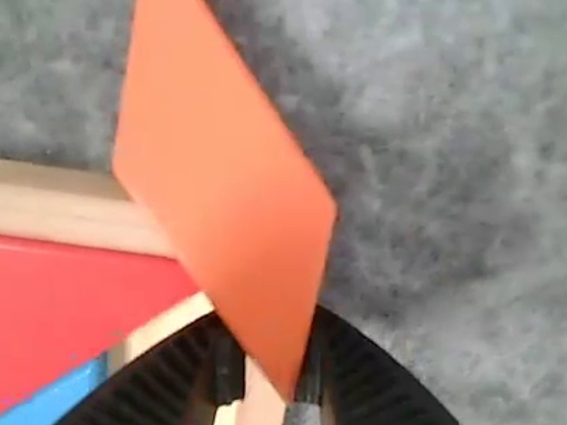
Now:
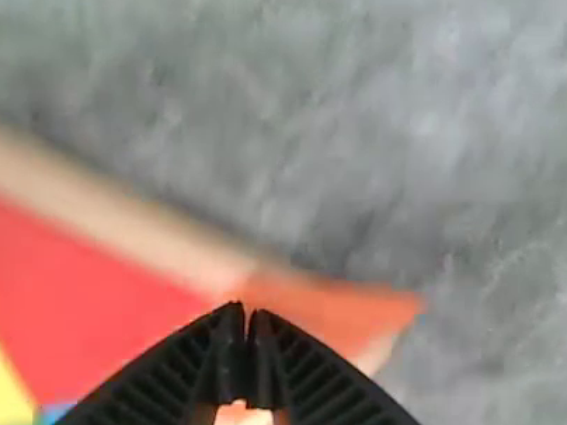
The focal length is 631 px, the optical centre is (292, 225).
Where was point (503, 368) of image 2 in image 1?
[484, 276]
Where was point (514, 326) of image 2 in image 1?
[479, 223]
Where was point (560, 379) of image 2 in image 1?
[562, 272]
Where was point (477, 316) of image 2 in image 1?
[429, 223]
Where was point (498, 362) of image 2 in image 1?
[476, 271]
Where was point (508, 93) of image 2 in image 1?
out of view
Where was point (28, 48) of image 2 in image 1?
out of view
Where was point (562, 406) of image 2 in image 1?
out of view
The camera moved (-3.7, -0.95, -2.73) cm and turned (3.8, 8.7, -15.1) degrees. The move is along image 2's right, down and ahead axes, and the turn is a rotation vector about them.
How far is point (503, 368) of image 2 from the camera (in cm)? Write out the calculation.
In image 1: (484, 276)
Lens distortion: small
With the camera's turn undone = (484, 276) rotated by (-3.8, -8.7, 15.1) degrees = (361, 351)
Shift in x = 361 - 503 = -142 px
Pixels from centre = 361 - 292 = 69 px
Depth = (focal length * move right - pixels from centre * move ahead) / shift = (631 * (-3.7) - 69 * (-2.73)) / (-142) = (-2334.7 - (-188.37)) / (-142) = -2146.33 / (-142) = 15.1 cm
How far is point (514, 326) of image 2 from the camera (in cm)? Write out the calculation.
In image 1: (479, 223)
Lens distortion: small
With the camera's turn undone = (479, 223) rotated by (-3.8, -8.7, 15.1) degrees = (369, 299)
Shift in x = 369 - 514 = -145 px
Pixels from centre = 369 - 292 = 77 px
Depth = (focal length * move right - pixels from centre * move ahead) / shift = (631 * (-3.7) - 77 * (-2.73)) / (-145) = (-2334.7 - (-210.21)) / (-145) = -2124.49 / (-145) = 14.7 cm
